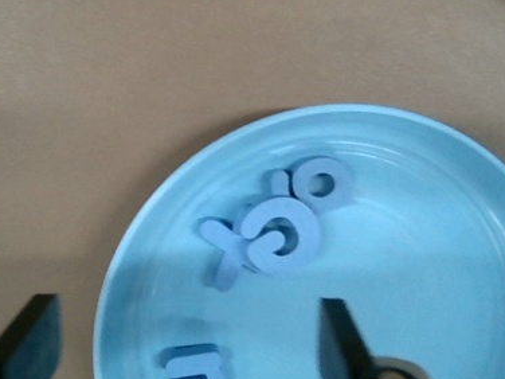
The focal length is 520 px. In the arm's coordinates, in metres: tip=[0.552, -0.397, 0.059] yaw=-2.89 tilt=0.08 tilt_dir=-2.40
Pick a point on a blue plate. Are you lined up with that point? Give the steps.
Blue plate: at (442, 260)
Going straight down, the gripper lands at: (188, 271)
Offset right in the picture ≈ 0.111 m
Offset up in the picture ≈ 0.001 m
Picture right, in the arm's axes = (cos(yaw), sin(yaw)) = (cos(-2.89), sin(-2.89)) = (-0.969, -0.249)
Picture up, in the arm's axes = (-sin(yaw), cos(yaw)) = (0.249, -0.969)
Move = offset right × picture right + offset up × picture up = 0.111 × (-0.969, -0.249) + 0.001 × (0.249, -0.969) = (-0.107, -0.029) m
Target = tip + move = (0.552, -0.397) + (-0.107, -0.029) = (0.445, -0.426) m
Length of the move = √((-0.107)² + (-0.029)²) = 0.111 m
Lined up (within 0.02 m)? 0.111 ≥ 0.02, so no
